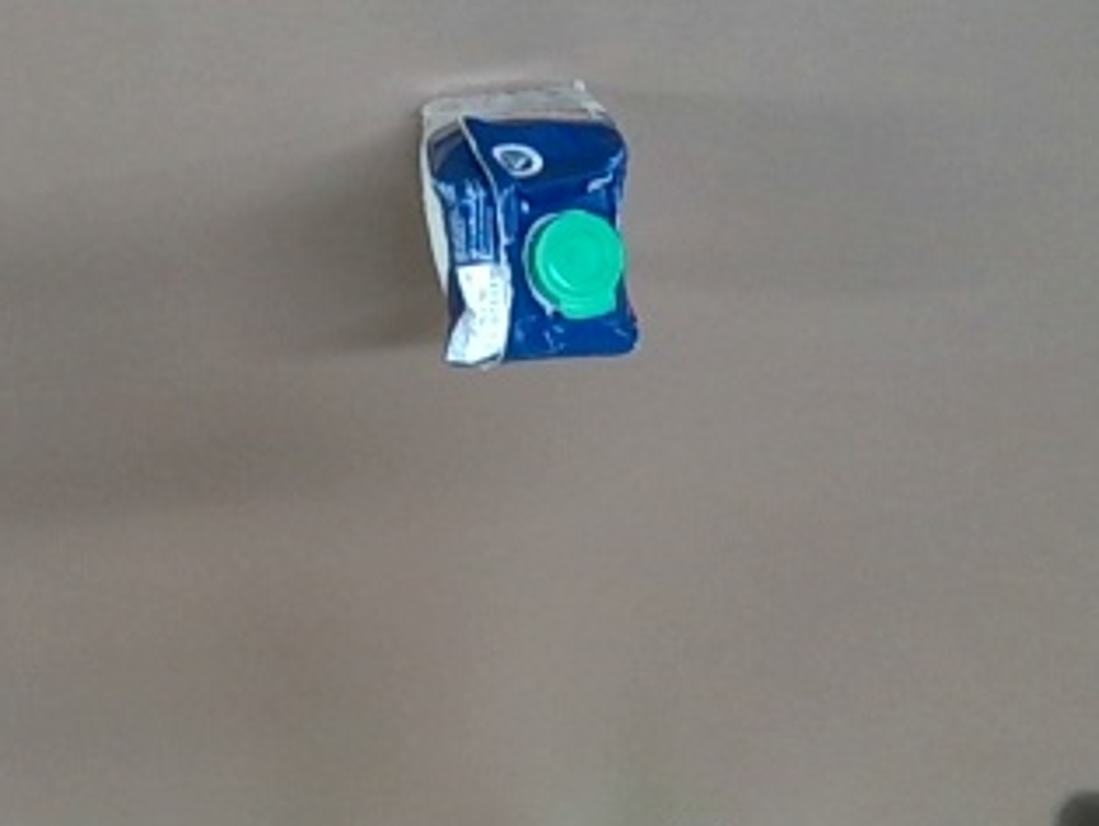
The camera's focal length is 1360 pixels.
width of the green cap in scene (centimetres): 3.0
